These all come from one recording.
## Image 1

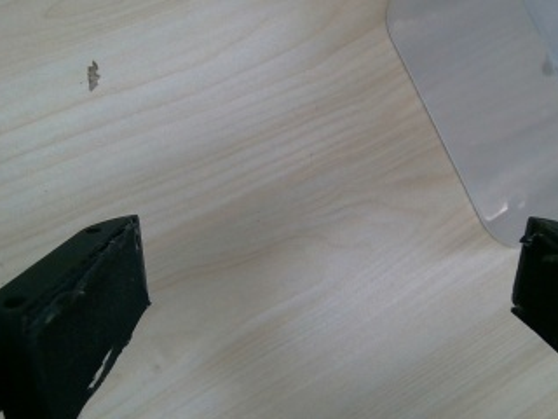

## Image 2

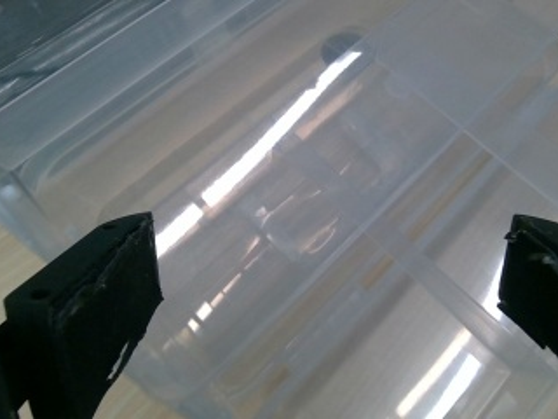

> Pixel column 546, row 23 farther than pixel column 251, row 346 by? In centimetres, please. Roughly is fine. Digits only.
10
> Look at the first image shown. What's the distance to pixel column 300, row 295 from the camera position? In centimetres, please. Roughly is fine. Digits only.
20
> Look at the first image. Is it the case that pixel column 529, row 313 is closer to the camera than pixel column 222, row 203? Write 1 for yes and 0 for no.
1
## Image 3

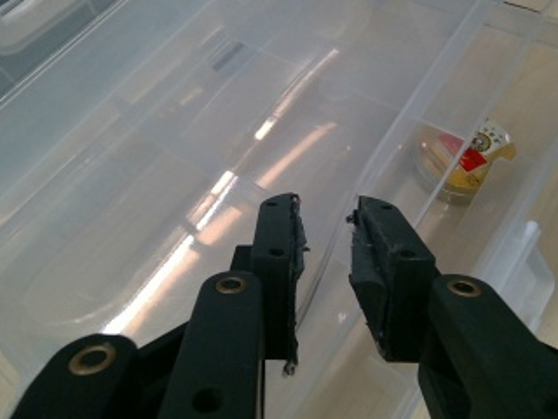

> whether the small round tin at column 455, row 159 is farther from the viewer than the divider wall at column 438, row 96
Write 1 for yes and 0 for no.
0
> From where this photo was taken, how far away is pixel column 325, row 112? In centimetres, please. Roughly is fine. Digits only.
35
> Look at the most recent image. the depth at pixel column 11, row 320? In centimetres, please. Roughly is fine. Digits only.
29
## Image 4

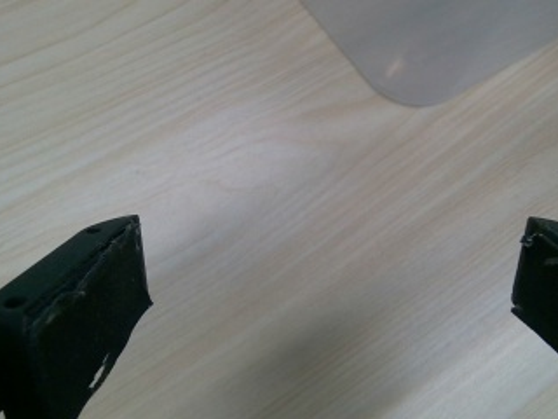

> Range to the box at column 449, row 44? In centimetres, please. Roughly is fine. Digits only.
20
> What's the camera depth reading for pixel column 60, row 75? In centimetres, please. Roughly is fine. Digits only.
20
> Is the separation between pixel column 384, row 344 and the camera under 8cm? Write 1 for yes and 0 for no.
0
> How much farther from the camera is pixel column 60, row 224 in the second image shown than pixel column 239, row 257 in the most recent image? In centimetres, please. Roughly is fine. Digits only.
13
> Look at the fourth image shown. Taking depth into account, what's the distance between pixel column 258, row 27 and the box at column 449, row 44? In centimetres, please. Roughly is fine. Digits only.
10
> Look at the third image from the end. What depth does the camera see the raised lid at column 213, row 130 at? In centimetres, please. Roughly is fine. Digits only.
32
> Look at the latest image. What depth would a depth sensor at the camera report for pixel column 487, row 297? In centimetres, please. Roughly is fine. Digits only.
15
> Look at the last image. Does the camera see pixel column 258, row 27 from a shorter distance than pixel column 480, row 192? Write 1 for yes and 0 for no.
0
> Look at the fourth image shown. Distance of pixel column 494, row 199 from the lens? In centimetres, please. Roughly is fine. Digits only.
17
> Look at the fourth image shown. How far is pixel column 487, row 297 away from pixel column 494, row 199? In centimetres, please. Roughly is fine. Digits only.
4
